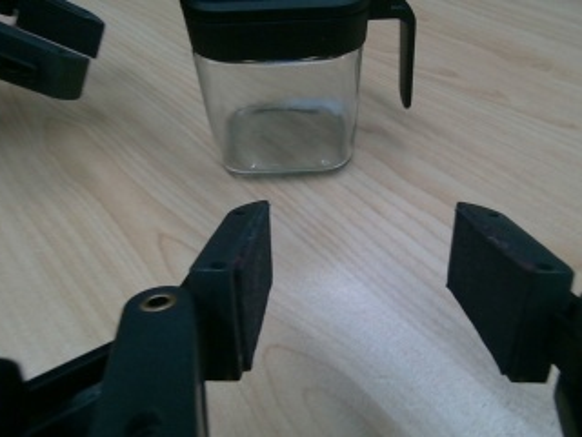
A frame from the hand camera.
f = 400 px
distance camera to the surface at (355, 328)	151 millimetres
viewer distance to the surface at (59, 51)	193 millimetres
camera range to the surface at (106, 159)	225 millimetres
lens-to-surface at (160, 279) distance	171 millimetres
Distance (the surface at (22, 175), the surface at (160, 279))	109 millimetres
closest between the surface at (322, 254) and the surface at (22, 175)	the surface at (322, 254)
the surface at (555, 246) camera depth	170 millimetres
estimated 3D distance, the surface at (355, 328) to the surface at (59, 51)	183 millimetres
